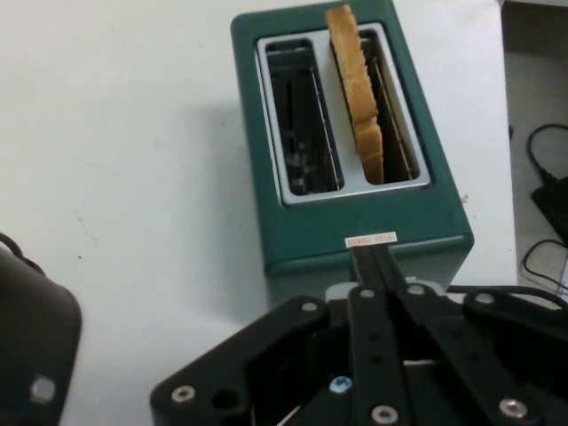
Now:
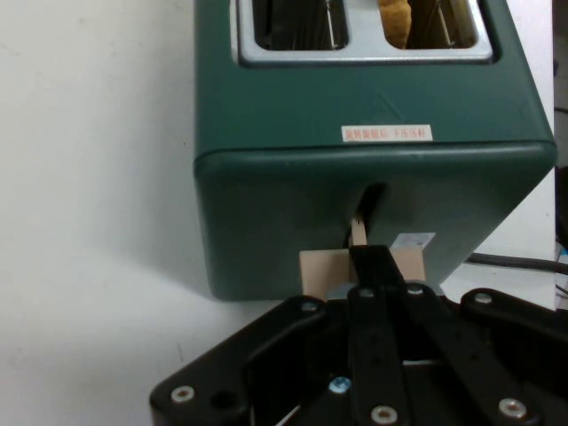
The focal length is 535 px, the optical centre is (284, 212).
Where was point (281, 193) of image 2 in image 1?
[315, 278]
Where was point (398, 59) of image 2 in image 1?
[374, 191]
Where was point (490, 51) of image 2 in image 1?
[428, 179]
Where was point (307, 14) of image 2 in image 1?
[318, 143]
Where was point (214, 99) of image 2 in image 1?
[271, 229]
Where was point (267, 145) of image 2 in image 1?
[304, 254]
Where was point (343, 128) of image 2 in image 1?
[346, 239]
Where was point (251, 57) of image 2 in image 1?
[289, 201]
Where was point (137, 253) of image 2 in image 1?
[218, 309]
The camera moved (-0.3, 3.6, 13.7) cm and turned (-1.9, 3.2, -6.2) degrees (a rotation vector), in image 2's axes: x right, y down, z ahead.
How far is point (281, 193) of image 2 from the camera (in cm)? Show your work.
Match in image 1: (315, 278)
Lens distortion: small
Without the rotation = (315, 278) rotated by (1.9, -3.2, 6.2) degrees = (279, 261)
Parallax in y = 261 − 193 = 68 px
Pixels from centre = 261 − 212 = 49 px
Depth = (focal length × move down − pixels from centre × move ahead) / parallax = (535 × 3.6 − 49 × 13.7) / 68 = (1926 − 671.3) / 68 = 1254.7 / 68 = 18.5 cm
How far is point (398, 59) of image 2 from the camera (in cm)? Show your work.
Match in image 1: (374, 191)
Lens distortion: small
Without the rotation = (374, 191) rotated by (1.9, -3.2, 6.2) degrees = (346, 182)
Parallax in y = 182 − 59 = 123 px
Pixels from centre = 182 − 212 = -30 px
Depth = (focal length × move down − pixels from centre × move ahead) / parallax = (535 × 3.6 − (-30) × 13.7) / 123 = (1926 − (-411)) / 123 = 2337 / 123 = 19.0 cm
